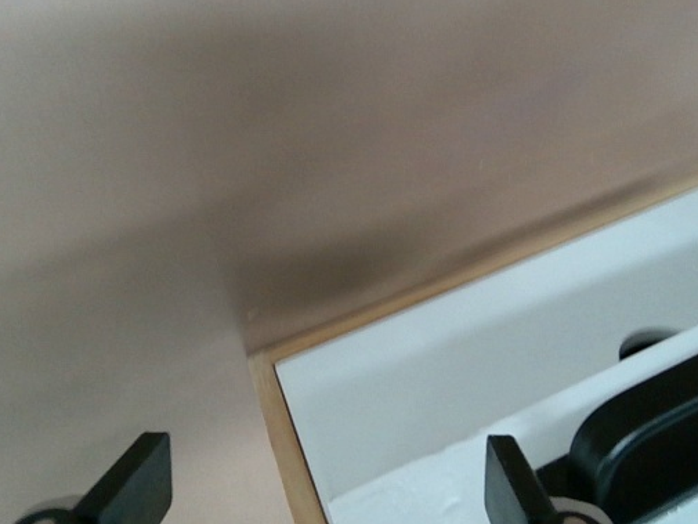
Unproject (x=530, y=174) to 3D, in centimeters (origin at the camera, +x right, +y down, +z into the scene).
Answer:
(10.5, -5.1, 30.6)

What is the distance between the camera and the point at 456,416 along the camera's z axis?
24.5 cm

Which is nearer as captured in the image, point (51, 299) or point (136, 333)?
point (51, 299)

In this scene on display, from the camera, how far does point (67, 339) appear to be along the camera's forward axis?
256 mm

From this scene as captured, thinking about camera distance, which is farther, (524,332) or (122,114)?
(524,332)

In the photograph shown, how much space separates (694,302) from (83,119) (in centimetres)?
30.0

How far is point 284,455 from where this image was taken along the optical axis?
0.817 ft

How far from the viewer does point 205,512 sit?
13.43 inches

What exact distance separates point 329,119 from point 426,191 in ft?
0.227

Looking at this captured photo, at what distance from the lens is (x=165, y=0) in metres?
0.203

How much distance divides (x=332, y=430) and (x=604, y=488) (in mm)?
118

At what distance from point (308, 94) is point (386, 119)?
1.62 inches

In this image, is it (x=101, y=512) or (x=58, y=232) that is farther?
(x=58, y=232)

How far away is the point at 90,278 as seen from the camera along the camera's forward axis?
0.807 ft

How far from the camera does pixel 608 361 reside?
25.3 cm

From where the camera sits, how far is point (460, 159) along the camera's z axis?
0.932 ft

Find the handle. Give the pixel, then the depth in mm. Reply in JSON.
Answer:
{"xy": [691, 405], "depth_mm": 194}

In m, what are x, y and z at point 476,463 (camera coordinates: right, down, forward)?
(0.053, 0.083, 0.222)
